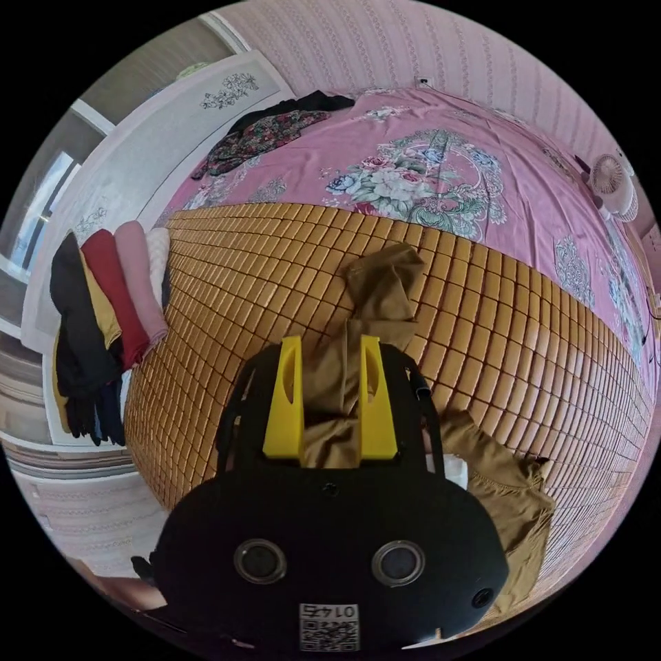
How distant is the point at (489,313) from the point at (378,173) (cm)? Reply in plain English.
It comes to 26.9 cm.
What's the camera's distance to the point at (429,355) (cm)? Reply in plain English.
Maybe 18.0 cm.
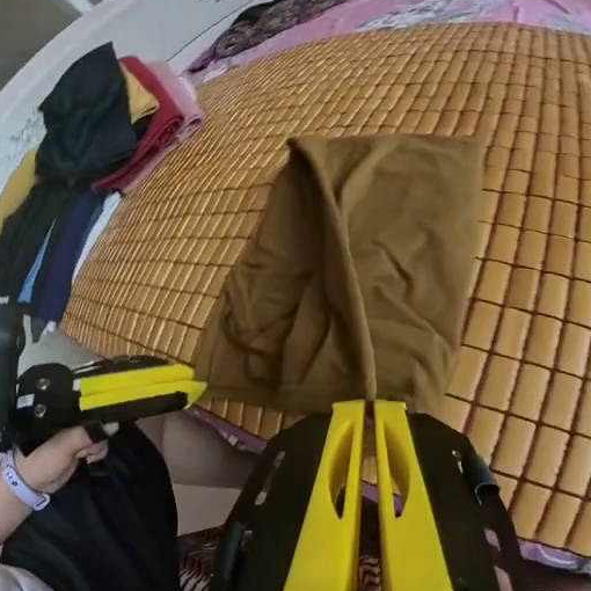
How distant is the point at (180,268) from the point at (135,298) (cm)? Reply in plain English.
It comes to 8.1 cm.
What's the camera's distance to the point at (180,268) (cm)? Reply in plain English.
Maybe 36.5 cm.
